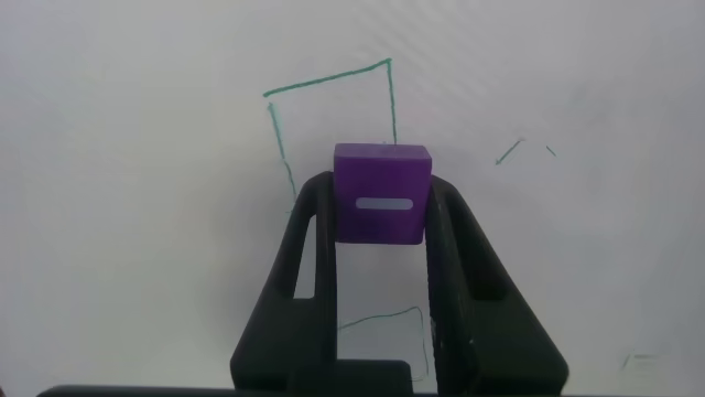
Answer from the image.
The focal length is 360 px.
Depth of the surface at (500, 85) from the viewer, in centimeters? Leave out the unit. 13.1
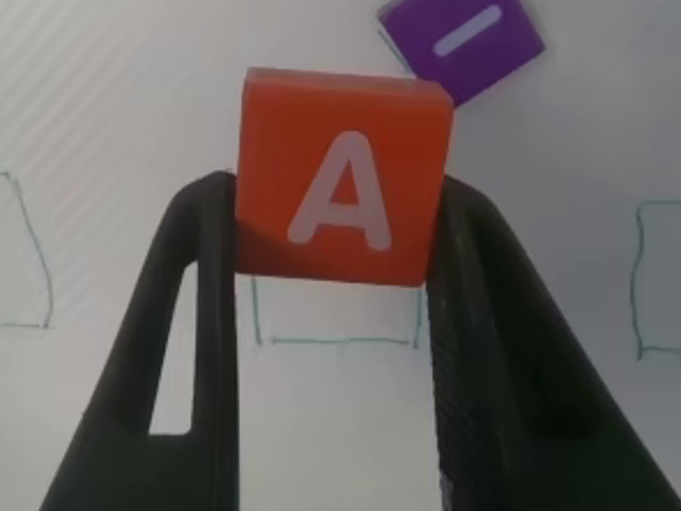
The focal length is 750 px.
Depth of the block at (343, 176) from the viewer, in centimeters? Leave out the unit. 10.8
